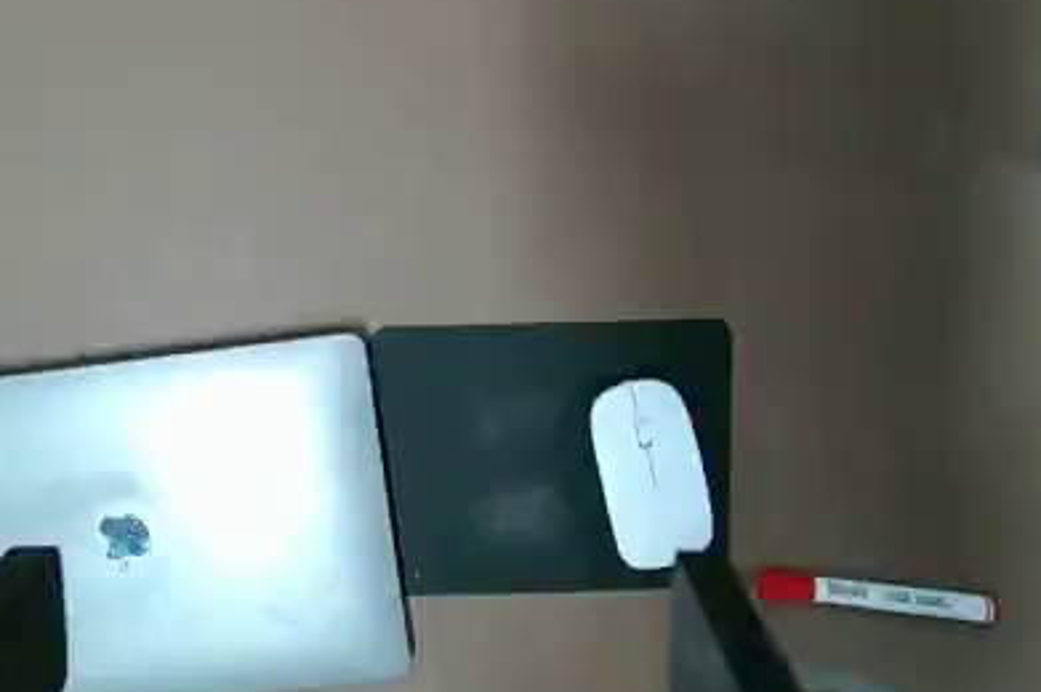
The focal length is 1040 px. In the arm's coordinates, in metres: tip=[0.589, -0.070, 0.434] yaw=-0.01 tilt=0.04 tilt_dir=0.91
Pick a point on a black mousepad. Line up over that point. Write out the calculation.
Black mousepad: at (483, 403)
Going straight down, the gripper lands at: (411, 245)
Gap right in the image ~ 0.041 m
Gap up in the image ~ -0.092 m
Image right, in the arm's axes = (cos(yaw), sin(yaw)) = (cos(-0.01), sin(-0.01)) = (1.000, -0.010)
Image up, in the arm's axes = (-sin(yaw), cos(yaw)) = (0.010, 1.000)
Move = gap right * image right + gap up * image up = 0.041 * (1.000, -0.010) + (-0.092) * (0.010, 1.000) = (0.040, -0.092) m
Target = tip + move = (0.589, -0.070) + (0.040, -0.092) = (0.629, -0.162) m
Length of the move = sqrt(0.040**2 + (-0.092)**2) = 0.100 m
Lined up before the move (within 0.02 m)? 0.100 >= 0.02, so no
